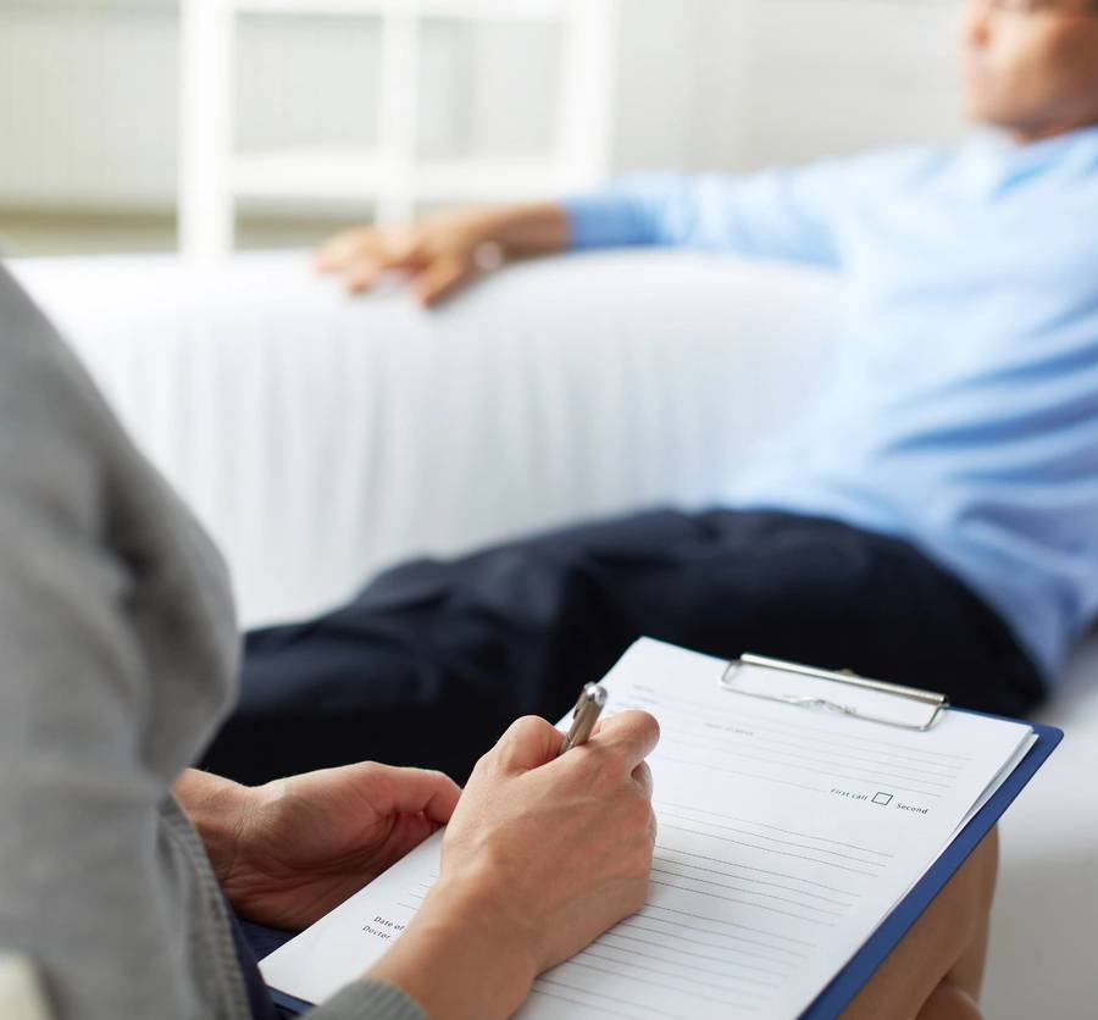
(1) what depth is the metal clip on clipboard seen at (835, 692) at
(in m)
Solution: 1.301
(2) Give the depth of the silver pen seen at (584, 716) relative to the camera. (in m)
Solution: 1.155
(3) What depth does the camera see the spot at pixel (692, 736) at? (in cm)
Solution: 126.7
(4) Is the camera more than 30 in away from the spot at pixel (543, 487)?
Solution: Yep
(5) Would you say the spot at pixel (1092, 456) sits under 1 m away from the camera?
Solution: Nope
